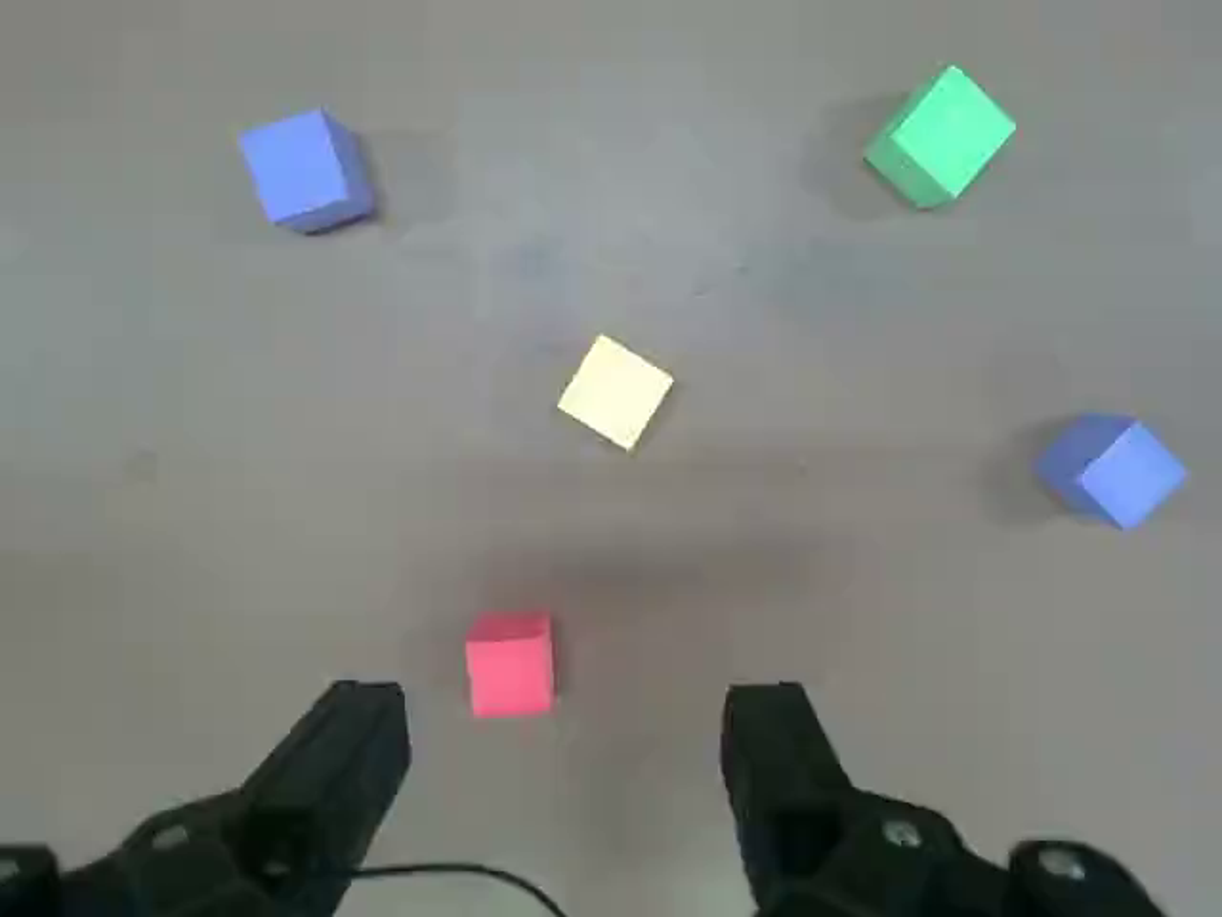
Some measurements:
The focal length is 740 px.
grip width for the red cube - 7 cm
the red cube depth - 56 cm
